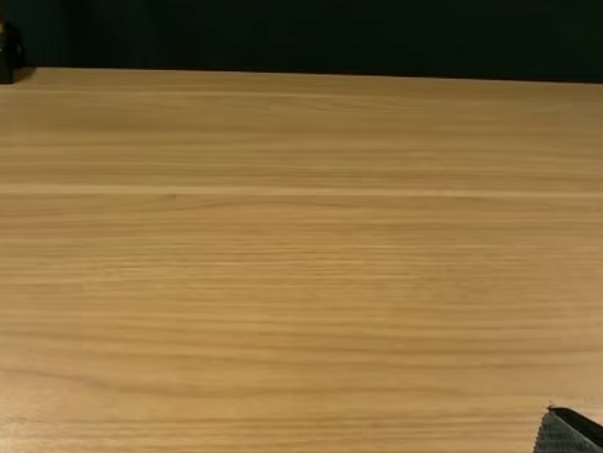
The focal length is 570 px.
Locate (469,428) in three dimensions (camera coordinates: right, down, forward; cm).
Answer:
(7.8, 9.5, 26.9)

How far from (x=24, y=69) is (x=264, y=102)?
256mm

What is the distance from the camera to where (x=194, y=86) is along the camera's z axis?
56.1 centimetres

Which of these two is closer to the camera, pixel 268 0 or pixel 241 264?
pixel 241 264

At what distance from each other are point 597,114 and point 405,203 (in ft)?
0.937

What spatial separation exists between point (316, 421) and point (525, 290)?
0.166m

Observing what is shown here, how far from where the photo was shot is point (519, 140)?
20.48 inches

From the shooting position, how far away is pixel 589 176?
18.70 inches

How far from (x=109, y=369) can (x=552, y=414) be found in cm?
23.1

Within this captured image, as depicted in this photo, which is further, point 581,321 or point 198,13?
point 198,13

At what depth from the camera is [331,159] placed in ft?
1.520

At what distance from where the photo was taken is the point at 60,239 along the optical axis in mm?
352

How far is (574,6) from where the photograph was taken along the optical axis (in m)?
0.676

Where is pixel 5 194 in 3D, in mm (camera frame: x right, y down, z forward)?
(-211, -23, 387)

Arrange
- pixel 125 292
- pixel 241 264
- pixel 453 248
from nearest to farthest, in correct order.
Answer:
pixel 125 292
pixel 241 264
pixel 453 248

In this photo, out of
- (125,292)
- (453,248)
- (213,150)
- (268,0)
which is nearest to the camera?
(125,292)

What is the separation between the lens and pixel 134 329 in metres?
0.298

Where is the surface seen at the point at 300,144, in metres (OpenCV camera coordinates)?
(-0.001, -0.069, 0.480)

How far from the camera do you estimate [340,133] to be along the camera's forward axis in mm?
501

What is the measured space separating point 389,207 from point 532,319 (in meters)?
0.126

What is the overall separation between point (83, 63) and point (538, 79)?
564 millimetres

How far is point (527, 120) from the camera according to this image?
0.557 m

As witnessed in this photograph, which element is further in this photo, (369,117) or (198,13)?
(198,13)
